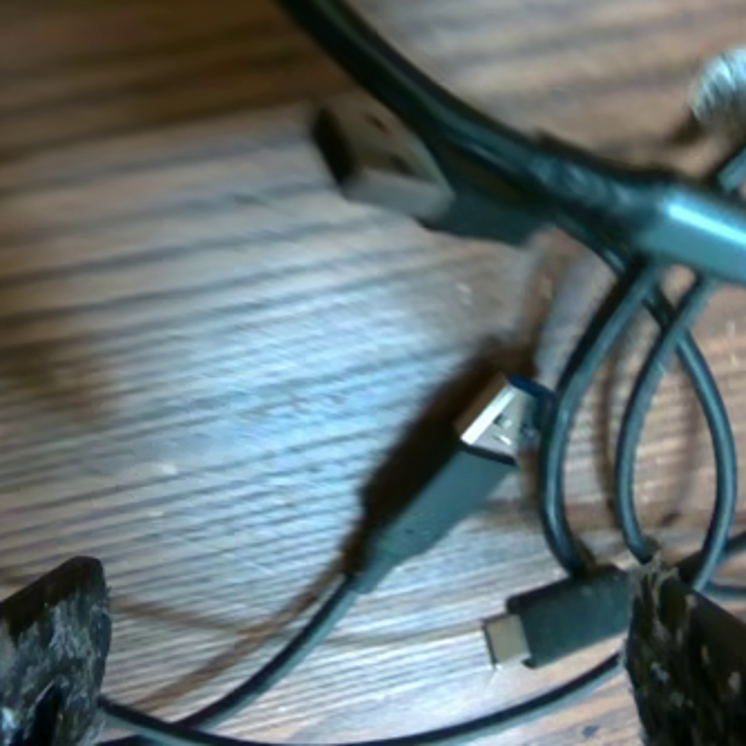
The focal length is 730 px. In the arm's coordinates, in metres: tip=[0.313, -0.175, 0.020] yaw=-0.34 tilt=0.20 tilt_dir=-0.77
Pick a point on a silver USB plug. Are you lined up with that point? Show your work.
Silver USB plug: pixel (494, 425)
Spot straight below the gripper: (342, 458)
Error right in the picture ~ 0.024 m
Error up in the picture ~ 0.007 m
Picture right, in the arm's axes = (cos(yaw), sin(yaw)) = (cos(-0.34), sin(-0.34)) = (0.943, -0.333)
Picture up, in the arm's axes = (-sin(yaw), cos(yaw)) = (0.333, 0.943)
Move = error right * picture right + error up * picture up = 0.024 * (0.943, -0.333) + 0.007 * (0.333, 0.943) = (0.025, -0.001) m
Goal = tip + move = (0.313, -0.175) + (0.025, -0.001) = (0.338, -0.176) m
Distance to move = sqrt(0.025**2 + (-0.001)**2) = 0.025 m
Lined up (within 0.02 m)? 0.025 >= 0.02, so no
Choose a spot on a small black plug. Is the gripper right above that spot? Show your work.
Small black plug: pixel (532, 628)
Spot straight below the gripper: (342, 458)
Error right in the picture ~ 0.034 m
Error up in the picture ~ -0.039 m
Picture right, in the arm's axes = (cos(yaw), sin(yaw)) = (cos(-0.34), sin(-0.34)) = (0.943, -0.333)
Picture up, in the arm's axes = (-sin(yaw), cos(yaw)) = (0.333, 0.943)
Move = error right * picture right + error up * picture up = 0.034 * (0.943, -0.333) + (-0.039) * (0.333, 0.943) = (0.019, -0.048) m
Goal = tip + move = (0.313, -0.175) + (0.019, -0.048) = (0.332, -0.223) m
Distance to move = sqrt(0.019**2 + (-0.048)**2) = 0.052 m
Lined up (within 0.02 m)? 0.052 >= 0.02, so no
